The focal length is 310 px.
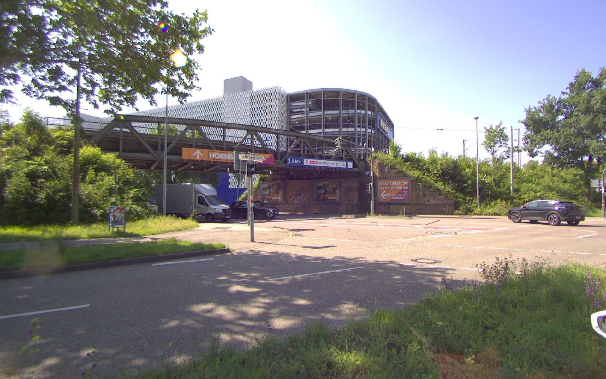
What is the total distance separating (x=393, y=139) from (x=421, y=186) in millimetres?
7728

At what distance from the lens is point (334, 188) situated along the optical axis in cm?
3956

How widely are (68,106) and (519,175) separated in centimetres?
4790

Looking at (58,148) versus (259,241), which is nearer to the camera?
(259,241)

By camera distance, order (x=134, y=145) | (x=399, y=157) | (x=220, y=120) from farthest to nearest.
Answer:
(x=399, y=157) → (x=220, y=120) → (x=134, y=145)

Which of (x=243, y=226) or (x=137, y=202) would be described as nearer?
(x=243, y=226)

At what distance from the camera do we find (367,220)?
23.1 meters

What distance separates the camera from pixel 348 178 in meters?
39.1

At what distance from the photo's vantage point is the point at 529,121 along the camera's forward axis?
170 ft

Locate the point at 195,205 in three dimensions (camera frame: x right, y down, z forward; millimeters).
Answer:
(-8794, 1020, 24790)

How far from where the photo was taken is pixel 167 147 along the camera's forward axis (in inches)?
1094

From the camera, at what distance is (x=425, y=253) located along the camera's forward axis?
8.93m

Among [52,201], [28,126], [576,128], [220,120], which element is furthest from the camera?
[576,128]

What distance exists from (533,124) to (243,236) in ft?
187

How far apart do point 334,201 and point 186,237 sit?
2847 centimetres

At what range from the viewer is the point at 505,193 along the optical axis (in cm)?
3543

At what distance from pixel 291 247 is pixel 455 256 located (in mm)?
5102

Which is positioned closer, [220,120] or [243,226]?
[243,226]

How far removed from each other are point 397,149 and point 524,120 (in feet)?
96.7

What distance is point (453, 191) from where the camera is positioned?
35.2 meters

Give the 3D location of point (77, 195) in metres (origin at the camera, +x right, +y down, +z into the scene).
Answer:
(-12.72, 0.20, 17.33)

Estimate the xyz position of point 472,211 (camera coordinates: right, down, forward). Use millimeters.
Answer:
(17848, 2033, 33265)

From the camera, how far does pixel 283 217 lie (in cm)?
2660
